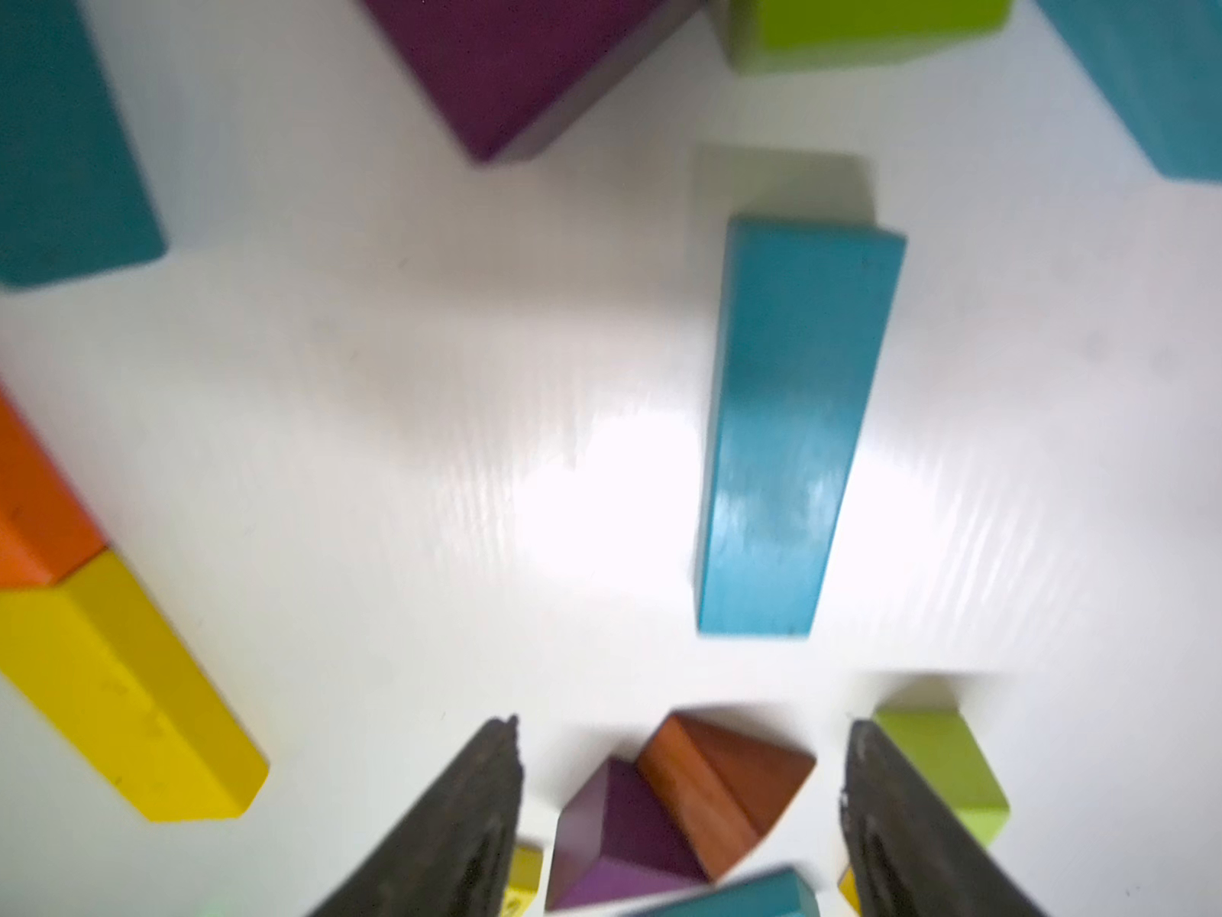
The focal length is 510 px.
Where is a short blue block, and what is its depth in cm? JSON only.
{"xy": [808, 275], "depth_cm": 8.7}
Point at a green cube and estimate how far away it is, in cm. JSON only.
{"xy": [777, 33], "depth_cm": 6.0}
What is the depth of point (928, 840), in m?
0.066
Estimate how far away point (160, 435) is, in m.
0.112
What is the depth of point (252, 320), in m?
0.102
